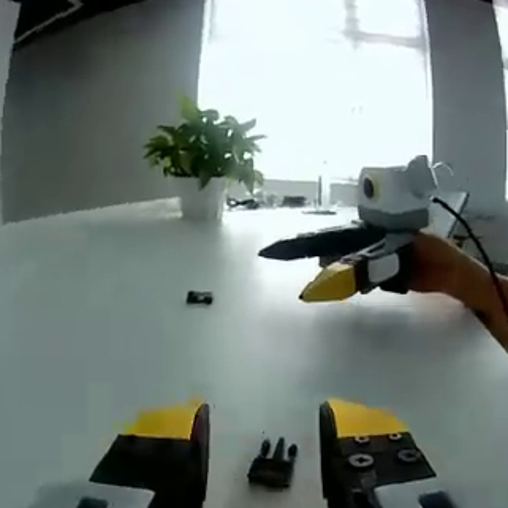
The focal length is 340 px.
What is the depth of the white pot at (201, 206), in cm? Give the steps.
Physical span ≈ 13.4 cm
Edge pixels: (179, 200), (223, 200)
Span in the image = 223 - 179 = 44 px
Distance from the camera = focal length · physical span / span in the image = 340 · 13.4 / 44 = 103.5 cm
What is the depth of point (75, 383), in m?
0.19
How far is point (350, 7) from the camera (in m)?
2.00
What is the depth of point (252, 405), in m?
0.19
